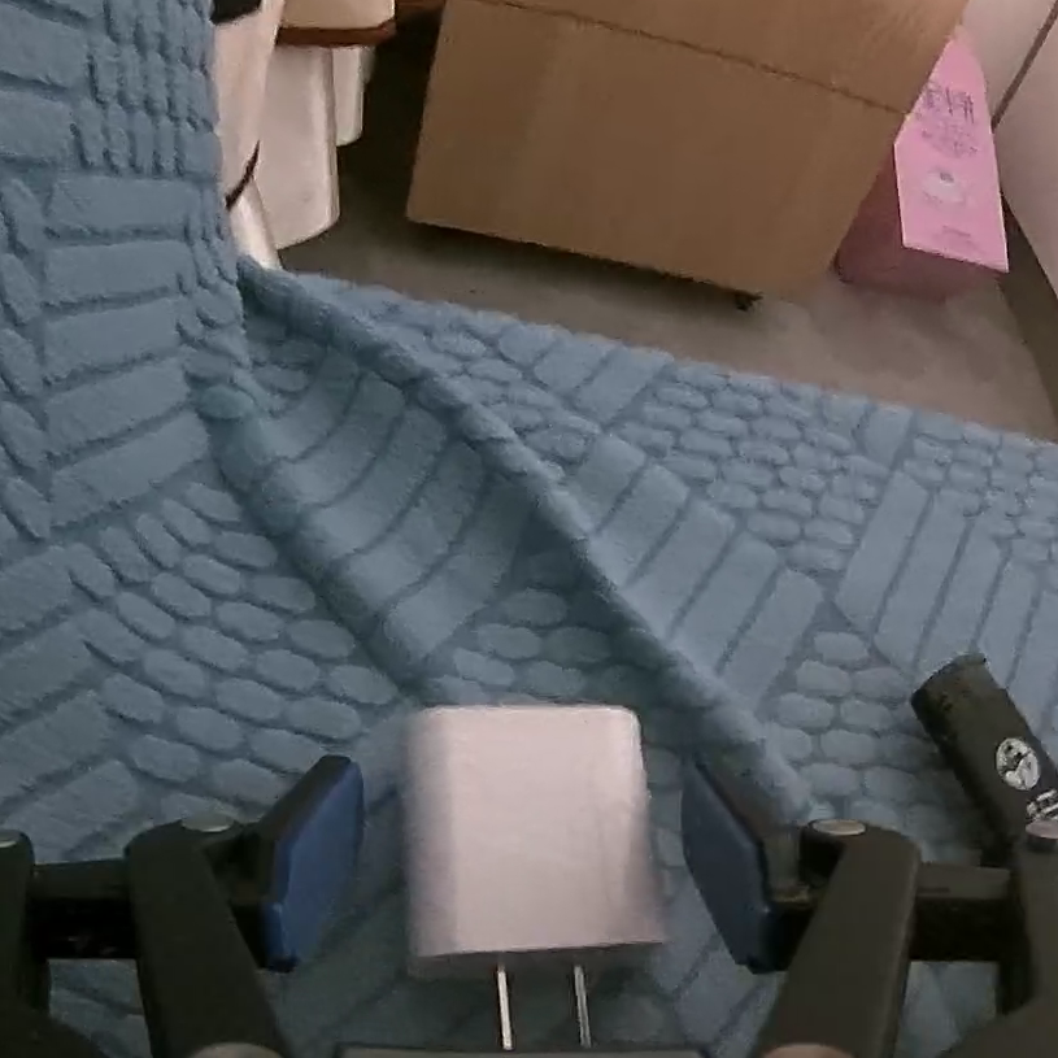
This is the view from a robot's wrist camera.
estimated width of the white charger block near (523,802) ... 3.9 cm.
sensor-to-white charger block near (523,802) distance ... 15.5 cm.
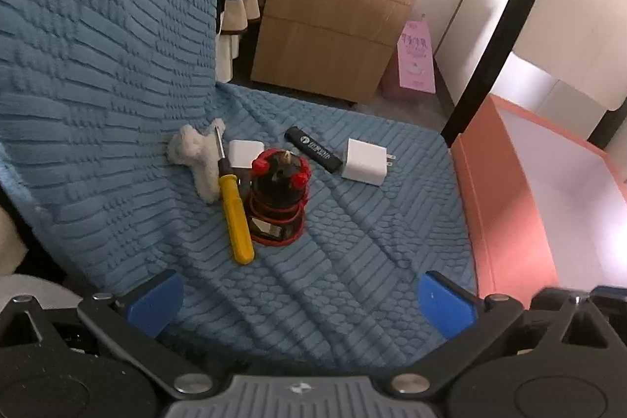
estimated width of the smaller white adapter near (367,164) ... 5.6 cm.
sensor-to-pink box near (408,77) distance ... 124.9 cm.
